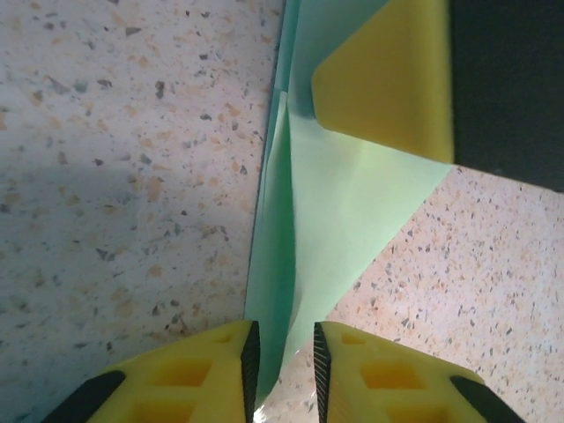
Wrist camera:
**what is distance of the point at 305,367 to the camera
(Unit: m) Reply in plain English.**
From the viewpoint of this photo, the point at 305,367 is 0.107 m away.

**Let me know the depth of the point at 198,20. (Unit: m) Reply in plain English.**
The point at 198,20 lies at roughly 0.089 m from the camera.

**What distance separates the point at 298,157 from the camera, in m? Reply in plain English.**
Along the camera's viewing axis, the point at 298,157 is 0.105 m out.

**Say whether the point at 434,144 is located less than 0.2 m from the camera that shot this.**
yes

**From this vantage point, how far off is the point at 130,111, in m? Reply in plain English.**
Seen from the camera, the point at 130,111 lies at a depth of 0.081 m.

